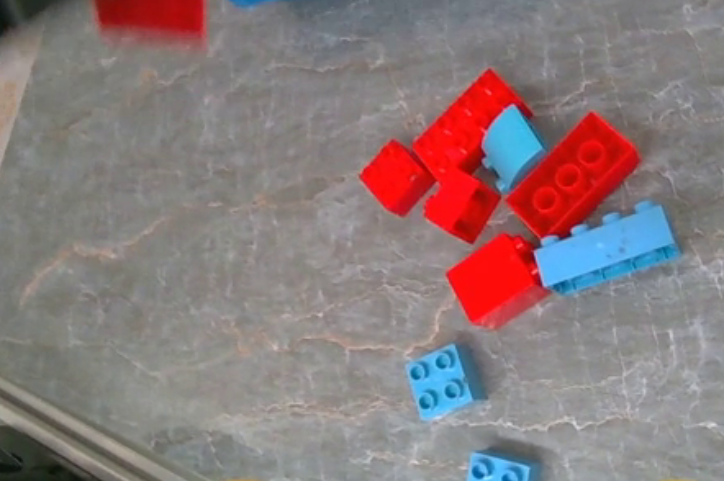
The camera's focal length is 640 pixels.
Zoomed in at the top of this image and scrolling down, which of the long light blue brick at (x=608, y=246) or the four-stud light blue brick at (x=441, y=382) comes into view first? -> the long light blue brick
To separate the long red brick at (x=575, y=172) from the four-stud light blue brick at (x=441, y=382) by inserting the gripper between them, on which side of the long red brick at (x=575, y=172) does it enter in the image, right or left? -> left
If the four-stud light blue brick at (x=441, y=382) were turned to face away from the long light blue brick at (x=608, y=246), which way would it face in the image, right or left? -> left
